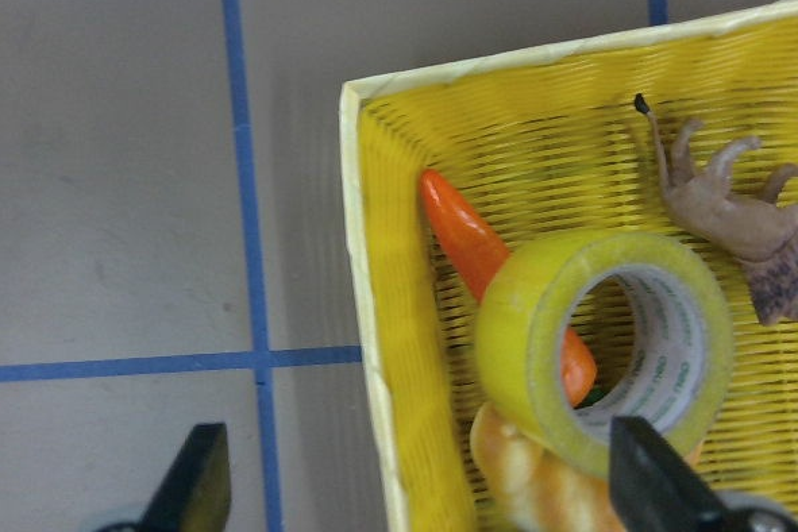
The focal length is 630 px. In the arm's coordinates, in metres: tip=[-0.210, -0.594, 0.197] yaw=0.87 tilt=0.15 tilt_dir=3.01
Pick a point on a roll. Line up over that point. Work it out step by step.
Roll: pixel (673, 384)
Where the gripper would land: (420, 321)
Offset right in the picture ~ 0.122 m
Offset up in the picture ~ -0.029 m
Picture right, in the arm's axes = (cos(yaw), sin(yaw)) = (cos(0.87), sin(0.87)) = (0.645, 0.764)
Picture up, in the arm's axes = (-sin(yaw), cos(yaw)) = (-0.764, 0.645)
Move = offset right * picture right + offset up * picture up = 0.122 * (0.645, 0.764) + (-0.029) * (-0.764, 0.645) = (0.101, 0.075) m
Target = tip + move = (-0.210, -0.594) + (0.101, 0.075) = (-0.109, -0.519) m
Length of the move = sqrt(0.101**2 + 0.075**2) = 0.126 m
Already lined up (within 0.02 m)? 0.126 >= 0.02, so no
